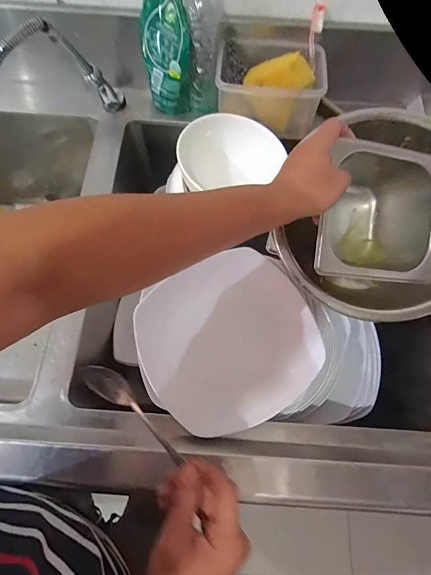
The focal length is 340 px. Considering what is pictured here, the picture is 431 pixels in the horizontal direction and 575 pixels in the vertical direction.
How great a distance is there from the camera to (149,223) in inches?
10.64

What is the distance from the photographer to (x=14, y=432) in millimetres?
419

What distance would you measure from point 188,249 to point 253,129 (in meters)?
0.362

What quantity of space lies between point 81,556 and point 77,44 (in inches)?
31.21

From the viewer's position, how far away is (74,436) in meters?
0.428

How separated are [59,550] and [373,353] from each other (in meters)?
0.467

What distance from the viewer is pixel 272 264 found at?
0.499 meters

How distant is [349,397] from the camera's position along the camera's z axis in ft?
1.689

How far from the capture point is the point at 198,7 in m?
0.502

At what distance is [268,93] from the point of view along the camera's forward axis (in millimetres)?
547

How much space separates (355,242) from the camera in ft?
1.731

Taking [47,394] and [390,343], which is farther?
[390,343]

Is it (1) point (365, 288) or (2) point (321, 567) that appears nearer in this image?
(1) point (365, 288)

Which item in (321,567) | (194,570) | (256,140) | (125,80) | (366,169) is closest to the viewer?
(194,570)

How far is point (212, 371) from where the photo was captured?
46.9 centimetres

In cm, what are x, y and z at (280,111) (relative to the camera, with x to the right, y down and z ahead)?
(10.7, -29.0, 56.3)

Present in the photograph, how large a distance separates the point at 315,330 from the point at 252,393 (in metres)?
0.120

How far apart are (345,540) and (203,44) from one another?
4.847 feet

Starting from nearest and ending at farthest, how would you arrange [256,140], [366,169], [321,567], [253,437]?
1. [253,437]
2. [366,169]
3. [256,140]
4. [321,567]

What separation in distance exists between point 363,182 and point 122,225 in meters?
0.406

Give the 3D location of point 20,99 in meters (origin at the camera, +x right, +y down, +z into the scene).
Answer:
(-0.384, -0.371, 0.671)

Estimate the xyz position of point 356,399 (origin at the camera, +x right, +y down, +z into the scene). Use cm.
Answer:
(21.2, 16.8, 51.3)

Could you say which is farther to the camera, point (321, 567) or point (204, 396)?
point (321, 567)
